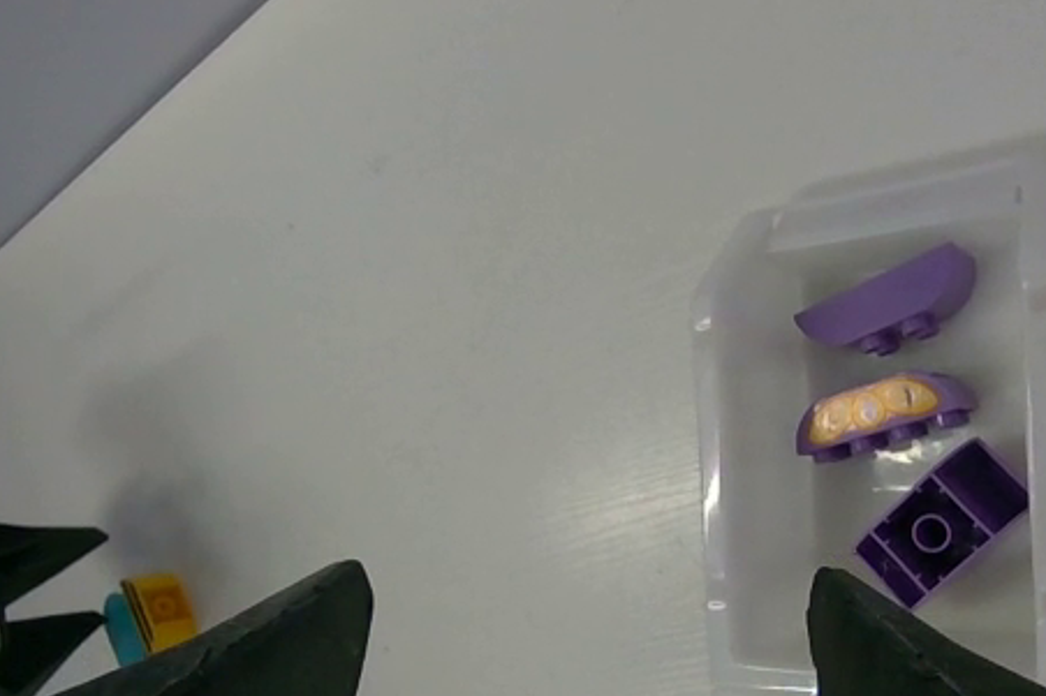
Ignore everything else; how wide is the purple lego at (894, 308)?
25 mm
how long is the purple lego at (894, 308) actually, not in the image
59 mm
